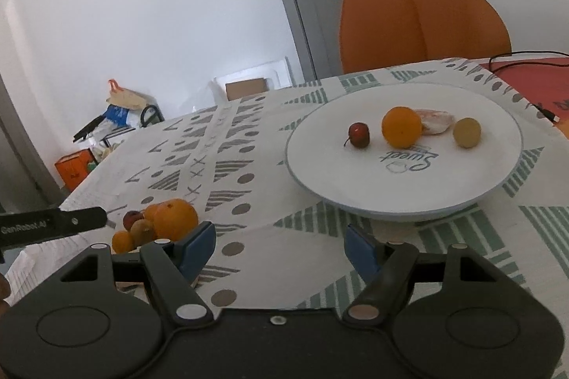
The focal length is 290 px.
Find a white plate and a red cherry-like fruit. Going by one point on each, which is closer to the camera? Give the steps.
White plate: pixel (349, 181), depth ≈ 24.5 cm
Red cherry-like fruit: pixel (358, 134), depth ≈ 27.6 cm
Compare the depths: 24.5 < 27.6
Answer: white plate
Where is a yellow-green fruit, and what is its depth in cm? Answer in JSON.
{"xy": [467, 132], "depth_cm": 22.1}
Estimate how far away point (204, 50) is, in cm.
167.9
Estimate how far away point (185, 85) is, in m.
1.808
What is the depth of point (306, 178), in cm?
22.6
